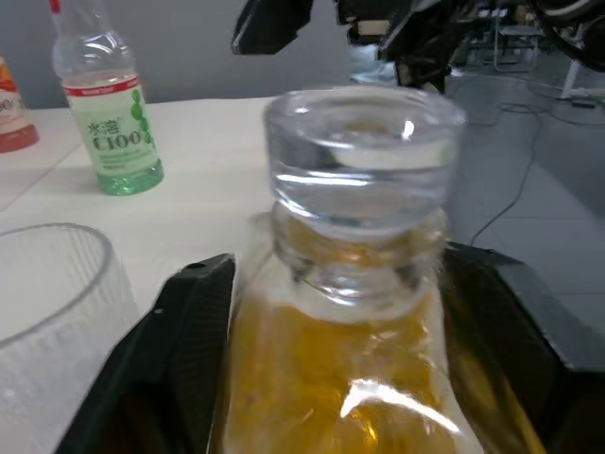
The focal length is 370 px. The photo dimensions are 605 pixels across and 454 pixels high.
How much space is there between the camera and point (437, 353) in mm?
78

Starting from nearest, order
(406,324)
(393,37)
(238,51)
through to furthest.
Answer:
(406,324) < (393,37) < (238,51)

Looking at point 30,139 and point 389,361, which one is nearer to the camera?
point 389,361

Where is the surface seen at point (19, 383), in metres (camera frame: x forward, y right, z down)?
(0.106, -0.081, 0.045)

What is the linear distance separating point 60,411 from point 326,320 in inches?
3.82

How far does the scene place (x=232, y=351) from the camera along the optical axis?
84mm

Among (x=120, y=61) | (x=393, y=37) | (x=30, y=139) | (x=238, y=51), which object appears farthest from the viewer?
(x=30, y=139)

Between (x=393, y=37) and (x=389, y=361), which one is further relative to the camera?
(x=393, y=37)

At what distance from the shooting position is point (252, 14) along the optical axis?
177 mm

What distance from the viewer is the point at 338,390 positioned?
0.236 feet

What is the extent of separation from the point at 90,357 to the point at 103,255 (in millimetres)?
39

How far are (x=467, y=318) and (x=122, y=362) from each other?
67 mm

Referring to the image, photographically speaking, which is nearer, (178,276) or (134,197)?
(178,276)

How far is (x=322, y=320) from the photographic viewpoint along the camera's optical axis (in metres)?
0.08

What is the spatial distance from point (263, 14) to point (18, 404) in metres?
0.18

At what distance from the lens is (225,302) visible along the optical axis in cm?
8.7

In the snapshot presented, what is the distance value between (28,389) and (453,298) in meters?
0.12

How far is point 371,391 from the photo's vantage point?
0.234ft

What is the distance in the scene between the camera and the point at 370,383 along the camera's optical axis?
7.2cm

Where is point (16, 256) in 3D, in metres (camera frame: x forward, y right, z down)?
(0.144, -0.111, 0.011)

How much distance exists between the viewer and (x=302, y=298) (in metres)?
0.08

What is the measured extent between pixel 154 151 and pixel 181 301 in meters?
0.34

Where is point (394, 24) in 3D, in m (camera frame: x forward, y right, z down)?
(0.132, 0.034, -0.073)
